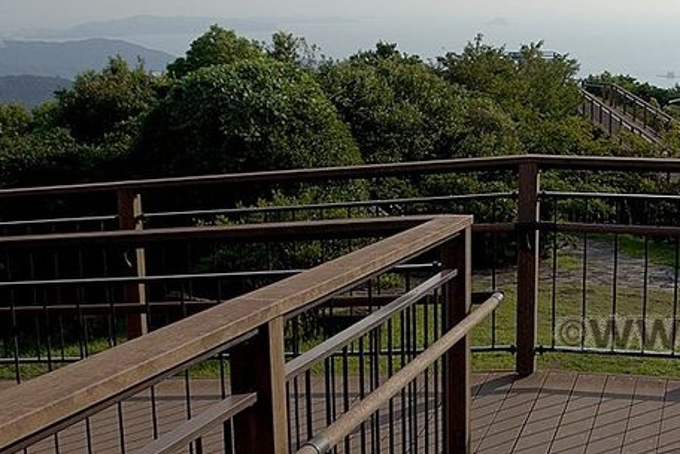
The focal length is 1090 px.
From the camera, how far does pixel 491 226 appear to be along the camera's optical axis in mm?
6175

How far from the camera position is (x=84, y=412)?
5.70 feet

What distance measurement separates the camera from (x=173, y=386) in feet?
22.5

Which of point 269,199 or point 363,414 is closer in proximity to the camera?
point 363,414

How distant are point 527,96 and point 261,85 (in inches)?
464

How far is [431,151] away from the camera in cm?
1627

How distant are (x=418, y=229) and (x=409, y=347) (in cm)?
48

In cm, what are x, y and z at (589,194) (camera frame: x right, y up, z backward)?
(141, 18, -614)

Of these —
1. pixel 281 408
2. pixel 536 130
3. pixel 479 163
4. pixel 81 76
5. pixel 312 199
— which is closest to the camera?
pixel 281 408

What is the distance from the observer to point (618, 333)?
9640 millimetres

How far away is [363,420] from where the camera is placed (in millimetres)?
3039

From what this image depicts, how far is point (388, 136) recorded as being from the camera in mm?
16161

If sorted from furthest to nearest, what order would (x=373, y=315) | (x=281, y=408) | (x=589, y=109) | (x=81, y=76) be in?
(x=589, y=109) > (x=81, y=76) > (x=373, y=315) > (x=281, y=408)

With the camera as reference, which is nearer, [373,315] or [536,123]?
[373,315]

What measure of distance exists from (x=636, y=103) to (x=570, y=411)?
114 ft

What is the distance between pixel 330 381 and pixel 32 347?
10435mm

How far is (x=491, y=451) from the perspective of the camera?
17.1 feet

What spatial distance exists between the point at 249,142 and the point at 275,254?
2.64 metres

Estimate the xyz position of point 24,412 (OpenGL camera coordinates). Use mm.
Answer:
(-447, -265, -1578)

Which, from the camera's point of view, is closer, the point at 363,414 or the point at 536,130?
the point at 363,414

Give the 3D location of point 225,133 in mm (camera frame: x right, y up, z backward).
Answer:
(-1446, 1180, -14344)

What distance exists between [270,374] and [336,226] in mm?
1614

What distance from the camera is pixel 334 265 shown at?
2973 mm
